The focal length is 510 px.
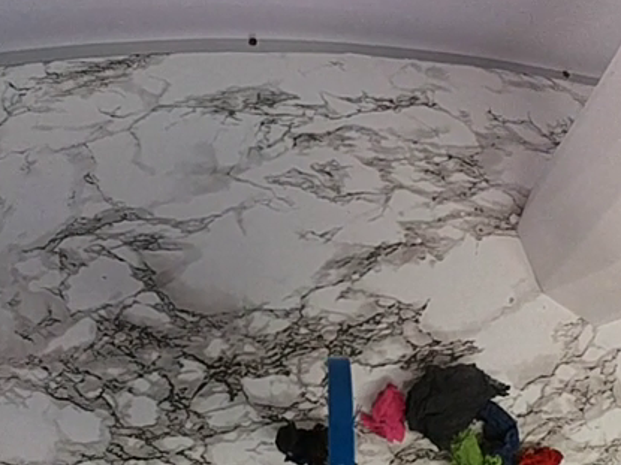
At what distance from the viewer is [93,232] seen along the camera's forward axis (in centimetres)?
36.8

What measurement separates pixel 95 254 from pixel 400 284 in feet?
0.775

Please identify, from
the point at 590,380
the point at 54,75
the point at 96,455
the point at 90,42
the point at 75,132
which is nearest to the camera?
the point at 96,455

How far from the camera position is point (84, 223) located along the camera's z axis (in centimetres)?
37.0

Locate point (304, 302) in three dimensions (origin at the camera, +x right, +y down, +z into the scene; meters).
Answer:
(-0.004, 0.052, 0.369)

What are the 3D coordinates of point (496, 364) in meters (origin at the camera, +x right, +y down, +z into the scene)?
(0.145, 0.102, 0.368)

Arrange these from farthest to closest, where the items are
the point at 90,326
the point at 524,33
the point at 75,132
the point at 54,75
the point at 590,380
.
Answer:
the point at 524,33 > the point at 54,75 > the point at 75,132 > the point at 590,380 > the point at 90,326

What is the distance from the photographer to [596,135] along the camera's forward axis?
0.309 m

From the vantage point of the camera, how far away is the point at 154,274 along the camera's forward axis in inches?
14.18

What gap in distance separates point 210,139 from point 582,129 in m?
0.300

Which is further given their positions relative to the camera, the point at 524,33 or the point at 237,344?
the point at 524,33

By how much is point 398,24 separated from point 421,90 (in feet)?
0.294

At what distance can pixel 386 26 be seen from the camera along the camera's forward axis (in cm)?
52.5

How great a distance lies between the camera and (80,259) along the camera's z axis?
0.355 m

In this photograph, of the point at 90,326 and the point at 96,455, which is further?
the point at 90,326

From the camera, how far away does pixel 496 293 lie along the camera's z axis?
1.308 feet

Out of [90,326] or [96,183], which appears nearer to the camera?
[90,326]

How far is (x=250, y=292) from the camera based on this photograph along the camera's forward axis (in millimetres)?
366

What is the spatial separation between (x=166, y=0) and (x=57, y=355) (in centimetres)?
34.9

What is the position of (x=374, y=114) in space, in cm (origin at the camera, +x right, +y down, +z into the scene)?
(6.1, -11.3, 47.2)

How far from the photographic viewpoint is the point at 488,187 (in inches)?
17.87

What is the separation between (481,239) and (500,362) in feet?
0.360

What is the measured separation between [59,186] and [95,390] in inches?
6.76
